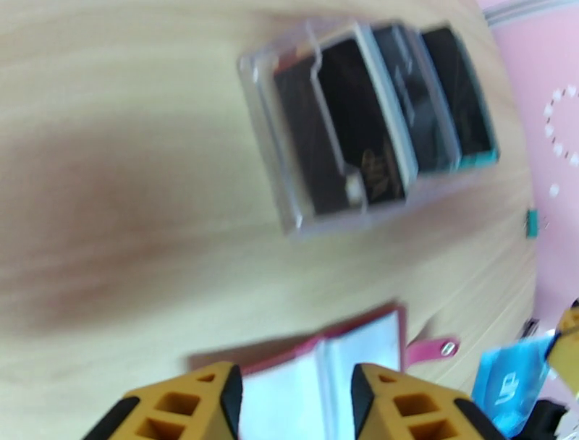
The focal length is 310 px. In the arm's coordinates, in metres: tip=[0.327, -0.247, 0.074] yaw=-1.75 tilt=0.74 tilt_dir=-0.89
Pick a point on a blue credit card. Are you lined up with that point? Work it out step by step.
Blue credit card: pixel (513, 372)
Going straight down, the gripper lands at: (228, 326)
Offset right in the picture ≈ 0.101 m
Offset up in the picture ≈ -0.024 m
Picture right, in the arm's axes = (cos(yaw), sin(yaw)) = (cos(-1.75), sin(-1.75)) = (-0.178, -0.984)
Picture up, in the arm's axes = (-sin(yaw), cos(yaw)) = (0.984, -0.178)
Move = offset right * picture right + offset up * picture up = 0.101 * (-0.178, -0.984) + (-0.024) * (0.984, -0.178) = (-0.042, -0.095) m
Goal = tip + move = (0.327, -0.247) + (-0.042, -0.095) = (0.285, -0.342) m
Length of the move = sqrt((-0.042)^2 + (-0.095)^2) = 0.104 m
Lined up (within 0.02 m)? 0.104 >= 0.02, so no
